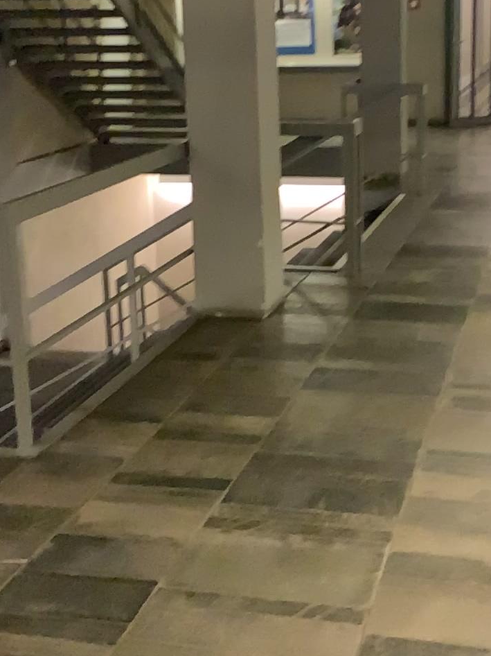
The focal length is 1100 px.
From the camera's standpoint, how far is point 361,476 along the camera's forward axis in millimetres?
3696

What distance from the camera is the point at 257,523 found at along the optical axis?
11.2 feet

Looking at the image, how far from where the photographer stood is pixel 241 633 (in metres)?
2.80

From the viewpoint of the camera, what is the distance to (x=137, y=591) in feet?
9.95

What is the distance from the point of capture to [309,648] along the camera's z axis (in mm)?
2721

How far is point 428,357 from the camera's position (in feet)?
15.5

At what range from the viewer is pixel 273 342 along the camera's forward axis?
4.94 metres

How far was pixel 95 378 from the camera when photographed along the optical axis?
4669mm

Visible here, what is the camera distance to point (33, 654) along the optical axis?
275 cm
